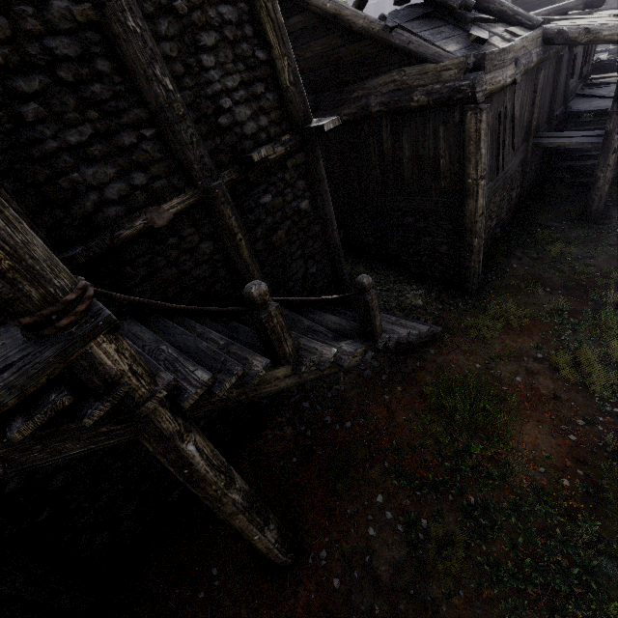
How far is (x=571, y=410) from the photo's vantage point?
5.90 meters

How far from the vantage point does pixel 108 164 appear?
3.88 metres

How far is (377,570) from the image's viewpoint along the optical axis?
4.75 m

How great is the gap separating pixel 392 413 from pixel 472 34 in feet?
27.0

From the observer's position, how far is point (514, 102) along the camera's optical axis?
8.28 metres

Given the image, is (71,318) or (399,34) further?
(399,34)

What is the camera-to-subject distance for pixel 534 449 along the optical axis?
5.54 metres

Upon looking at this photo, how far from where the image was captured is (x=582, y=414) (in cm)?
580

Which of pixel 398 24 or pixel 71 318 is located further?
pixel 398 24

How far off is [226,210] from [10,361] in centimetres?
365

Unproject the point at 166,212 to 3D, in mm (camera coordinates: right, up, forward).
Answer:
(-2027, 1368, 4398)

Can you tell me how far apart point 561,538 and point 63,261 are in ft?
25.2

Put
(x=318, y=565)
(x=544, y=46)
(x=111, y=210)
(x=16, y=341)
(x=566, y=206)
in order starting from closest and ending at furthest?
(x=16, y=341) → (x=111, y=210) → (x=318, y=565) → (x=544, y=46) → (x=566, y=206)

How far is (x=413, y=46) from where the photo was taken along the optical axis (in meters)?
6.70

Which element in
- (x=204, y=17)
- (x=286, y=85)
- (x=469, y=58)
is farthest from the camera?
(x=469, y=58)

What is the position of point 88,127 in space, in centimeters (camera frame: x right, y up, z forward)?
(-262, 215, 367)

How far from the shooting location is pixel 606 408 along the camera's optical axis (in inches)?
222

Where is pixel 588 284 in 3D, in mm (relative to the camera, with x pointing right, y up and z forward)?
(7450, 656, 8234)

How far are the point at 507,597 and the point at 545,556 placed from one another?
81cm

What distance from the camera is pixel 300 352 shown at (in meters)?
4.11

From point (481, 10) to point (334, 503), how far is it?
44.0 feet

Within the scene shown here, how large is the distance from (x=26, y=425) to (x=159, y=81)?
4141 mm

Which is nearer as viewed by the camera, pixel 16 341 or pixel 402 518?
pixel 16 341
